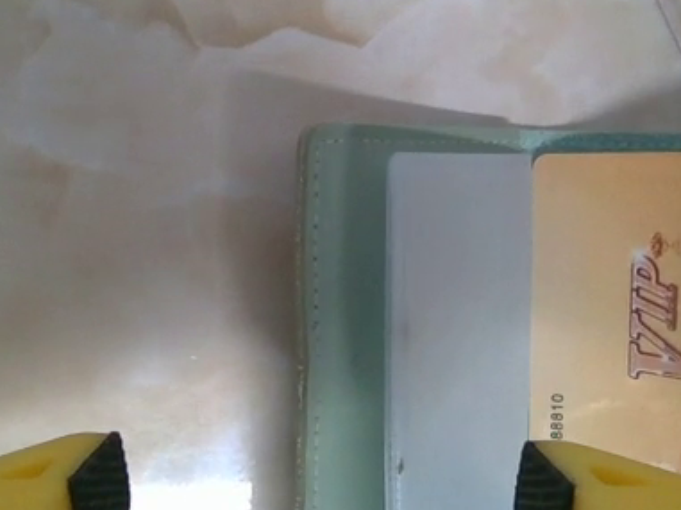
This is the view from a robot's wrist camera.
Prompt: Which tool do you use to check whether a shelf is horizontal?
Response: A spirit level

Prompt: Looking down the gripper's axis, how far ahead of the tips is the orange credit card located at (651, 299), in mm? Just the number.
Response: 61

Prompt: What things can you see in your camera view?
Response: Green holder, gold card, pale grey card or panel, marbled surface, yellow-and-black gripper fingers

Prompt: The orange credit card located at (651, 299) sideways from the fingers: how far, in mm?
Response: 72 right

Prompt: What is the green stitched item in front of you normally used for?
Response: It looks like a wallet or card holder, normally used for carrying cards.

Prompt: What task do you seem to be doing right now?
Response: I seem to be handling cards in a holder, perhaps taking one out or putting one in.

